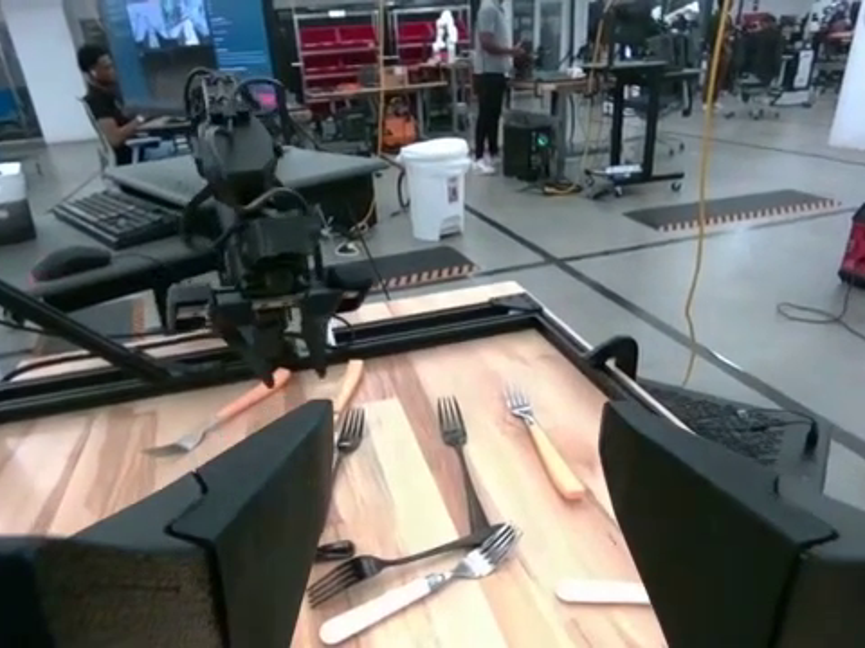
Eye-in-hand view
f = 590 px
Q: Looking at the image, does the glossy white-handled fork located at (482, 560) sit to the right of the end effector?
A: Yes.
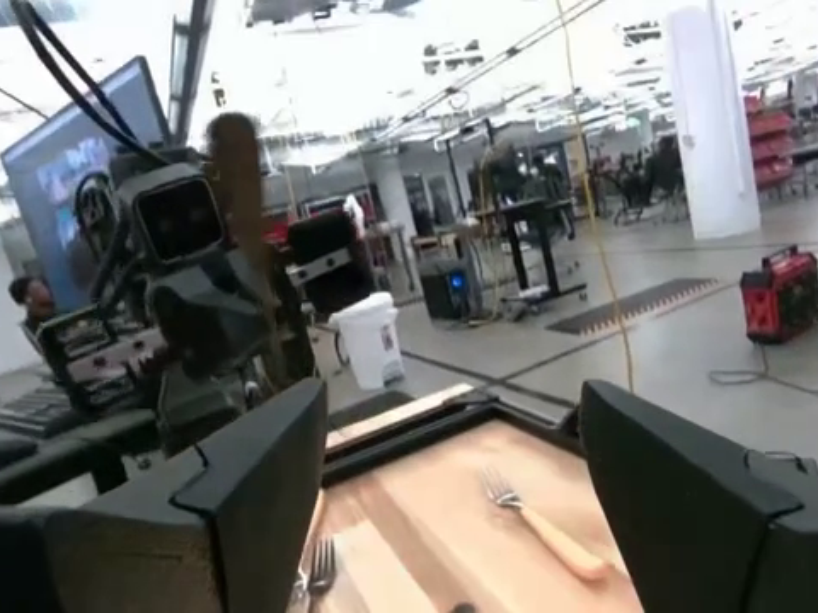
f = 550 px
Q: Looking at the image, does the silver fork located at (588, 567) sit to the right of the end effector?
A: Yes.
